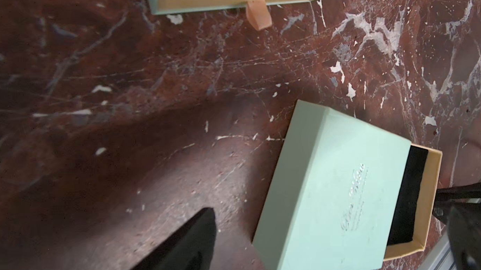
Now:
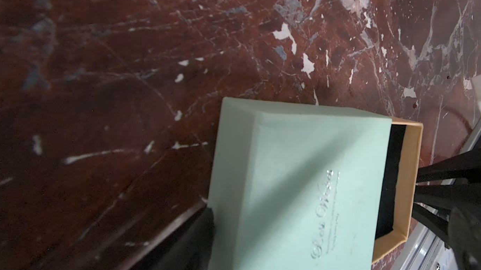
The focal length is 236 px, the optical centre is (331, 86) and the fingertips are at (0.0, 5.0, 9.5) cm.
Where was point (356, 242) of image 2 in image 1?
[373, 233]
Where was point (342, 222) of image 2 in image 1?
[365, 210]
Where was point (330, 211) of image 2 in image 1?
[358, 196]
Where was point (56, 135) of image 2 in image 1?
[215, 122]
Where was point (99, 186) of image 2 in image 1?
[229, 156]
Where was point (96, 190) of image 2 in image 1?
[227, 159]
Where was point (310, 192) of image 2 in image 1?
[346, 174]
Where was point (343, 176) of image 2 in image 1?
[370, 173]
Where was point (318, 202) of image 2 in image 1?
[351, 185]
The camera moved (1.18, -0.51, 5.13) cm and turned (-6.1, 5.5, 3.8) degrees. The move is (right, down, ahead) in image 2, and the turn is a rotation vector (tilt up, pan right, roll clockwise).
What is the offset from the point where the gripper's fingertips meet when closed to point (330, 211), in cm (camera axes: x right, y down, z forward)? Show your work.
Match in image 1: (358, 196)
Lens distortion: small
Corrected for the turn = (358, 196) rotated by (6.1, -5.5, -3.8) degrees = (341, 165)
Disparity in y = 165 - 211 = -46 px
Pixels from centre = 165 - 86 = 79 px
Depth = (focal length * move down - pixels from centre * move ahead) / disparity = (236 * (-0.51) - 79 * 5.13) / (-46) = (-120.36 - 405.27) / (-46) = -525.63 / (-46) = 11.4 cm
Right of the camera ≈ 0.0 cm
Down from the camera ≈ 5.7 cm
From the fingertips = (right, down, depth) - fingertips = (0.0, 5.7, 11.4) - (0.0, 5.0, 9.5) = (0.0, 0.7, 1.9) cm
Between the fingers? maybe
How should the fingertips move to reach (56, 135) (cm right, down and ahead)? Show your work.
Match in image 1: (215, 122)
Lens distortion: small
Corrected for the turn = (215, 122) rotated by (6.1, -5.5, -3.8) degrees = (189, 106)
Disparity in x = 189 - 56 = 133 px
Pixels from centre = 189 - 331 = -142 px
Depth = (focal length * move right - pixels from centre * move ahead) / disparity = (236 * 1.18 - (-142) * 5.13) / 133 = (278.48 - (-728.46)) / 133 = 1006.94 / 133 = 7.6 cm
Right of the camera = (x - centre x) * depth / focal length = (56 - 331) * 7.6 / 236 = -8.9 cm
Down from the camera = (y - centre y) * depth / focal length = (135 - 86) * 7.6 / 236 = 1.6 cm
From the fingertips = (right, down, depth) - fingertips = (-8.9, 1.6, 7.6) - (0.0, 5.0, 9.5) = (-8.9, -3.4, -1.9) cm
Between the fingers? no
